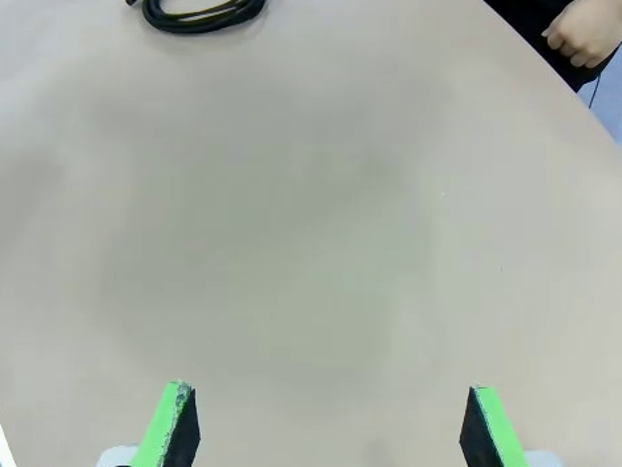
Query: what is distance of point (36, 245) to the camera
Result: 337 millimeters
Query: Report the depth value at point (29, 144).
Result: 378 millimeters
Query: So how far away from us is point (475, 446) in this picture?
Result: 115 millimeters
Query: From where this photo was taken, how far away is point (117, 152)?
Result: 376 millimeters
